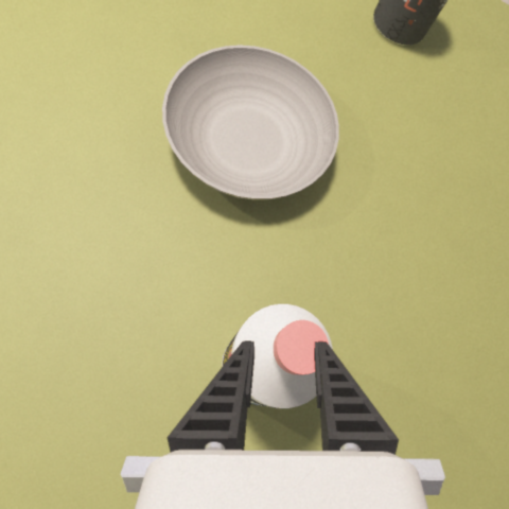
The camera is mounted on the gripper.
The TCP must translate sideways to align with the bowl at <250, 122>, by 4.0 cm left.
The bottle at <286, 354> sits 8.2 cm from the gripper's fingertips.
The lateral move that lines the hand up with pixel <404, 383> is 11.5 cm right.
To grasp pixel <315, 98>, the jaws have to slide right.
The gap between the jaw tips and pixel <417, 241> is about 34.8 cm.
Moving straight along its axis, the tool tip reaches the level of pixel <404, 383> after 17.4 cm.
For the fingertips to be even with the bowl at <250, 122>, the arm must advance 35.7 cm.
